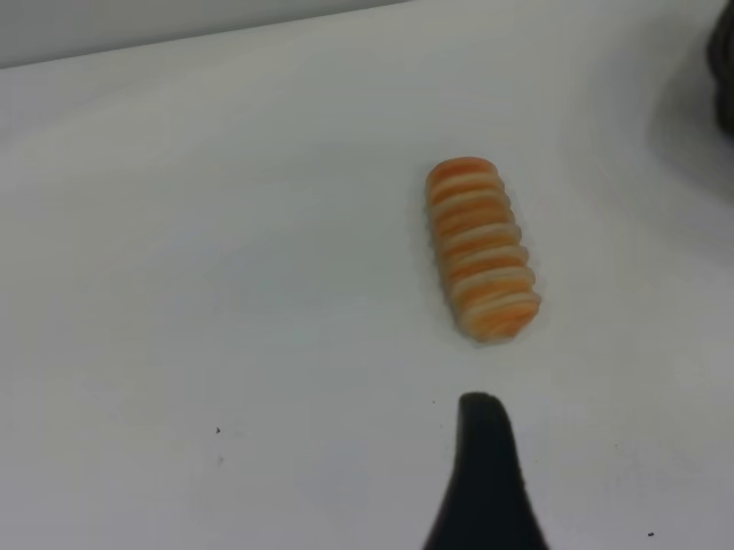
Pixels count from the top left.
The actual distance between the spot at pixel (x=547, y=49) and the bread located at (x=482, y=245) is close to 0.23 m.
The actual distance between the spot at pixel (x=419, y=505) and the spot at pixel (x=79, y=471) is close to 0.23 m.
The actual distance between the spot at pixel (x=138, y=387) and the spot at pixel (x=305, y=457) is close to 0.13 m.
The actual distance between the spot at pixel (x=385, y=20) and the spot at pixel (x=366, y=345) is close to 0.32 m.
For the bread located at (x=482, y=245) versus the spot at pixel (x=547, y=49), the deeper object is the spot at pixel (x=547, y=49).
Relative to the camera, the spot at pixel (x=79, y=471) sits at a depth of 0.49 m.
